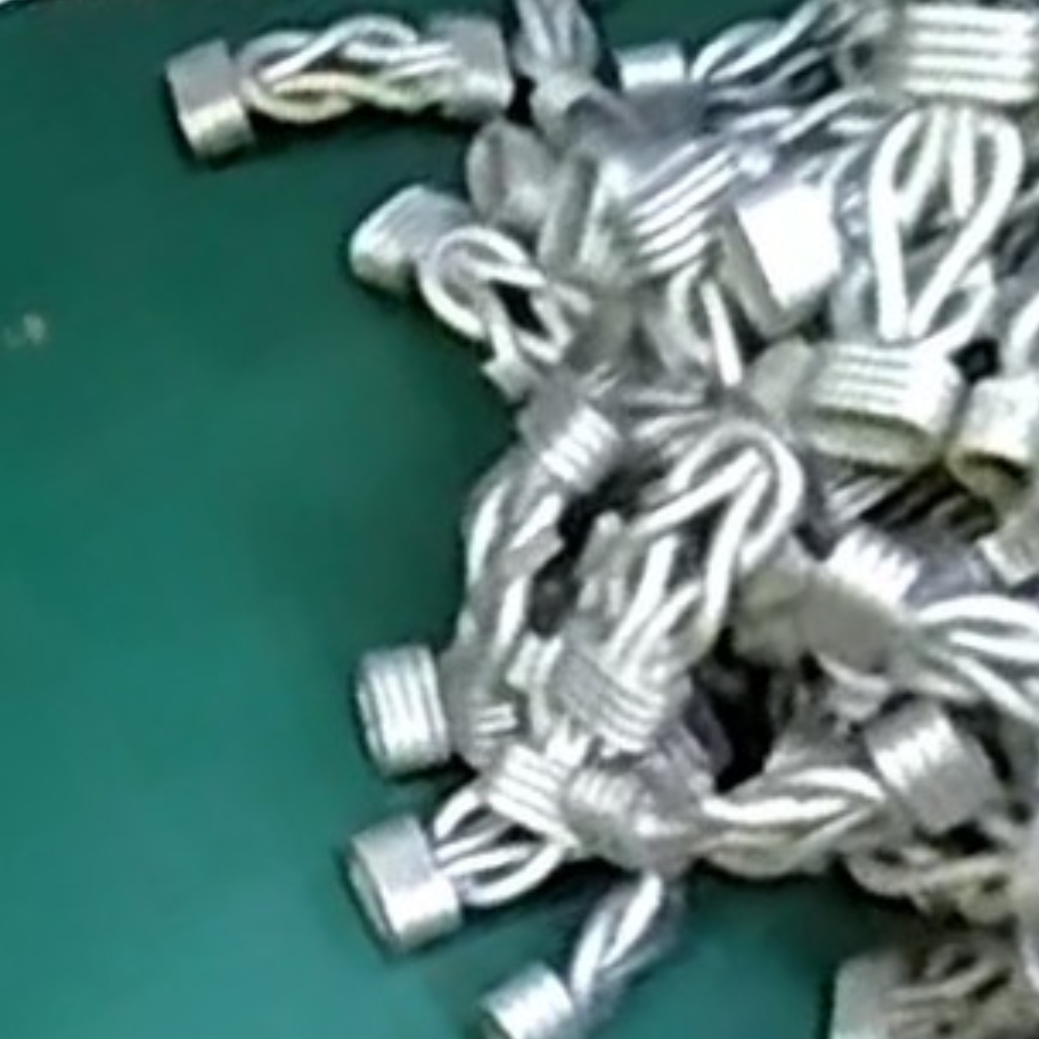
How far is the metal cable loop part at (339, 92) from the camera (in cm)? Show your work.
Edges: (168, 108), (510, 58)
Actual size ≈ 4.6 cm
Apparent size = √((510 - 168)² + (108 - 58)²) = 346 px
Focal length ≈ 2460 px
Depth = focal length · actual size / apparent size = 2460 · 4.6 / 346 = 32.7 cm
